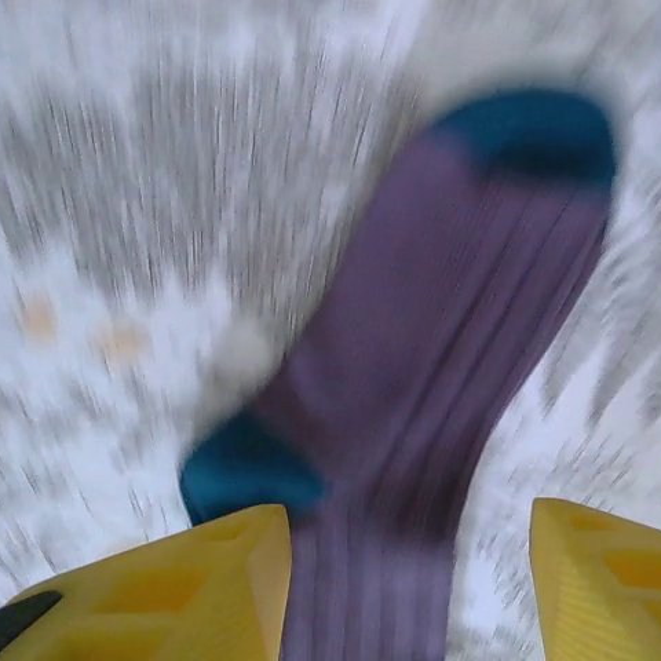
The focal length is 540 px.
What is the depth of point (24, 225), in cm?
18.0
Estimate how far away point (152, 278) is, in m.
0.18
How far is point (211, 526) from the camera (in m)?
0.08
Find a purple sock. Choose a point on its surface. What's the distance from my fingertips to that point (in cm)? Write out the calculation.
Where the fingertips would meet: pixel (406, 527), depth: about 9.4 cm
Purple sock: pixel (468, 260), depth: about 18.2 cm
Ahead = object depth - fingertip depth = 18.2 - 9.4 = 8.8 cm
Right of the fingertips: about 2.3 cm
Down from the fingertips: about -5.8 cm
Distance = sqrt(ahead^2 + right^2 + down^2) = sqrt(8.8^2 + 2.3^2 + (-5.8)^2) = 10.8 cm
